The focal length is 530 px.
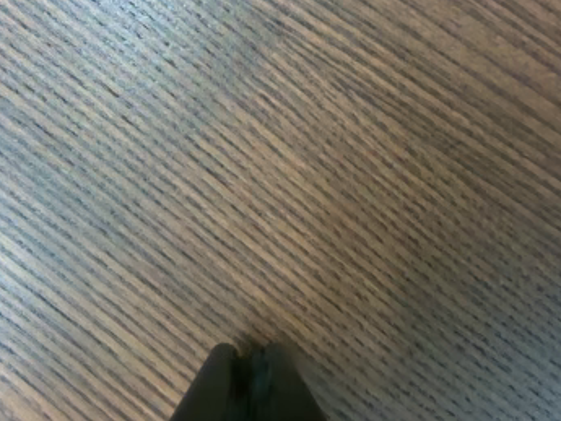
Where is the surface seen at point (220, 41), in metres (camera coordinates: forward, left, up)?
(0.093, 0.011, 0.030)

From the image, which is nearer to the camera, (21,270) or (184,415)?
(184,415)

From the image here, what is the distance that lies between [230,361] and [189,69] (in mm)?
51

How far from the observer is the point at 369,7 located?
0.297 feet

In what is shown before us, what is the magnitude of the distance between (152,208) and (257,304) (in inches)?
1.06

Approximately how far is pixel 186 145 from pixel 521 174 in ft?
0.197

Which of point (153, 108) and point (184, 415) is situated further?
point (153, 108)

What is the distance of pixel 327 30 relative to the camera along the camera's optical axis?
91 millimetres

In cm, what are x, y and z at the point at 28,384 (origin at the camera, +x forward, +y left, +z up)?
(10.6, 5.1, -3.5)

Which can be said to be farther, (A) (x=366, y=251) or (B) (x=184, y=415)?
(A) (x=366, y=251)

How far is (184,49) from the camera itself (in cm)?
9.3

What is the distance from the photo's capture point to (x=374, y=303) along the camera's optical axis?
100 millimetres

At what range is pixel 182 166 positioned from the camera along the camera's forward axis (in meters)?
0.097

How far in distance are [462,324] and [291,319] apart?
0.031 meters

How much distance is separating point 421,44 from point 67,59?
0.209 ft

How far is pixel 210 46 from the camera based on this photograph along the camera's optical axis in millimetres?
93

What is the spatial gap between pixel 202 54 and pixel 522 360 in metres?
0.081

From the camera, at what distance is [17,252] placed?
101mm

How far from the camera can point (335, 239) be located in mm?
98

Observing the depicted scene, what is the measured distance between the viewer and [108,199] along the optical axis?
0.098m

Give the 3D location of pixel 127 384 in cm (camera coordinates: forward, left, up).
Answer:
(10.5, 3.0, -3.4)
